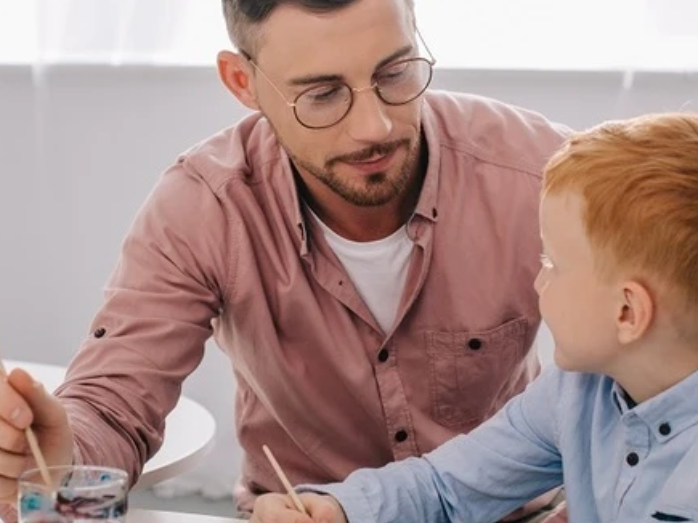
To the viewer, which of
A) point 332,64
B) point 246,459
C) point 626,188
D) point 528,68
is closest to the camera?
point 626,188

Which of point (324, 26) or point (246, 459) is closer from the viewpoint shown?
point (324, 26)

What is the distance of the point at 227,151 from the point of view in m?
2.00

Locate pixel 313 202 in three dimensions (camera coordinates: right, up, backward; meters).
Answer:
(-0.05, 0.08, -2.00)

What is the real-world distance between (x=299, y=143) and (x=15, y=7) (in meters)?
2.26

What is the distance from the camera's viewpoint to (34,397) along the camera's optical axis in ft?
4.61

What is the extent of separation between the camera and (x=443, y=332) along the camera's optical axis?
195 cm

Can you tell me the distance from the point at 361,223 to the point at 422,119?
0.17m

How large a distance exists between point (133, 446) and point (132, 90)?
2310 mm

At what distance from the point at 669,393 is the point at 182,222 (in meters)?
0.76

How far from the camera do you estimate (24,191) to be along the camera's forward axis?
396 cm

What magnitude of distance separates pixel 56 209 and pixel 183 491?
831 millimetres

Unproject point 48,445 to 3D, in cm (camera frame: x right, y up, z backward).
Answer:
(-30, -18, -146)

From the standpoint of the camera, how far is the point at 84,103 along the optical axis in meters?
3.90

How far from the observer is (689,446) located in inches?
53.3

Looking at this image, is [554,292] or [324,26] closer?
[554,292]

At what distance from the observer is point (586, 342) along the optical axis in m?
1.40

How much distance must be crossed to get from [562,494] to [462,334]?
269mm

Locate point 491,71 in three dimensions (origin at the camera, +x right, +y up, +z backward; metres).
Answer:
(0.36, 0.48, -3.71)

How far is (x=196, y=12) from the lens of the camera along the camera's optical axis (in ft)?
12.6

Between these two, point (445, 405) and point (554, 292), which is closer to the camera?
point (554, 292)

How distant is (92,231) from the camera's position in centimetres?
393

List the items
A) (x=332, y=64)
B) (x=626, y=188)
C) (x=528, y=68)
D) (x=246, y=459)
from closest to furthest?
(x=626, y=188) → (x=332, y=64) → (x=246, y=459) → (x=528, y=68)
